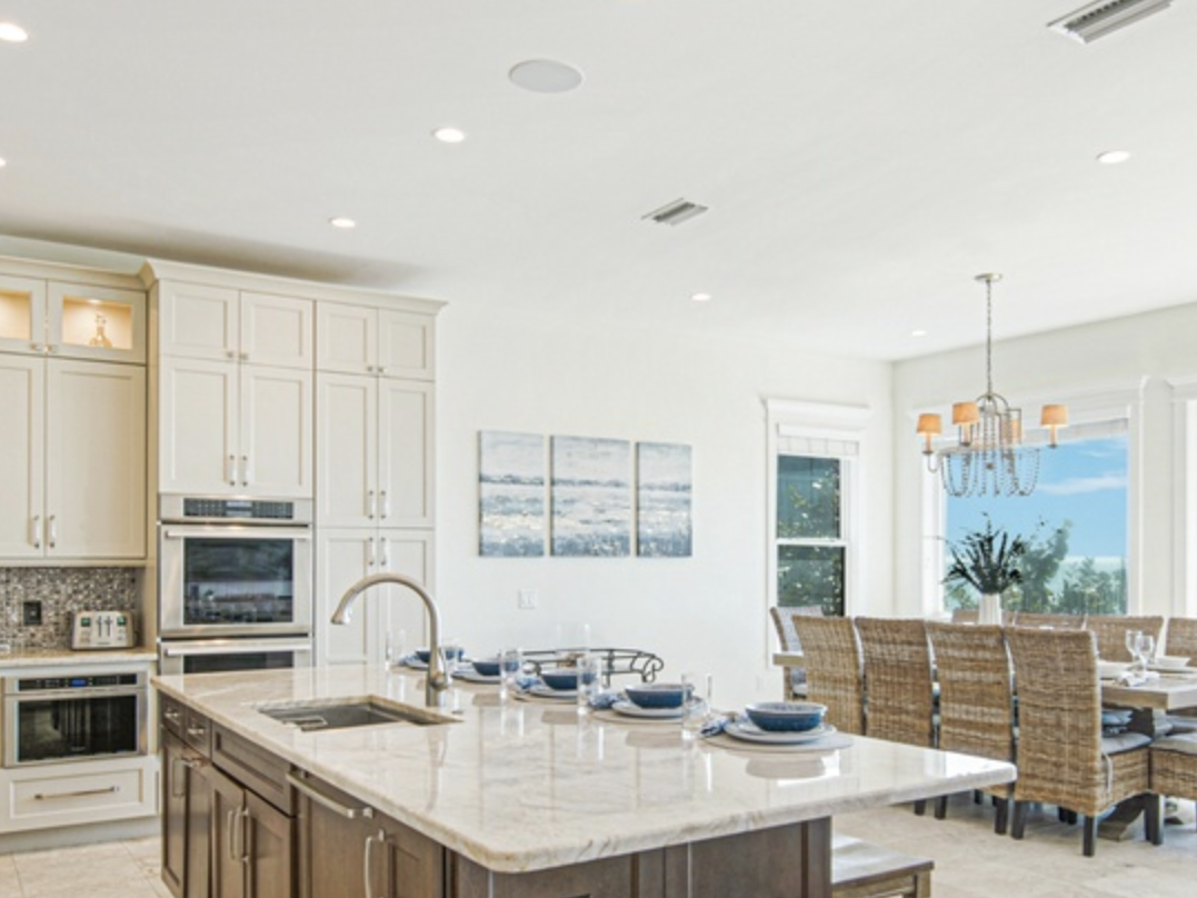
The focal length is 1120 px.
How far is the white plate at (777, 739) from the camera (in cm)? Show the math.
Edges: (722, 730), (847, 738)
Real size ≈ 26.8 cm
Apparent size = √((847 - 722)² + (738 - 730)²) = 125 px
Depth = focal length · real size / apparent size = 1120 · 26.8 / 125 = 240.1 cm
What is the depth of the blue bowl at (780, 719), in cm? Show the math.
Edges: (744, 718), (825, 716)
Real size ≈ 17.3 cm
Apparent size = √((825 - 744)² + (718 - 716)²) = 81 px
Depth = focal length · real size / apparent size = 1120 · 17.3 / 81 = 239.2 cm
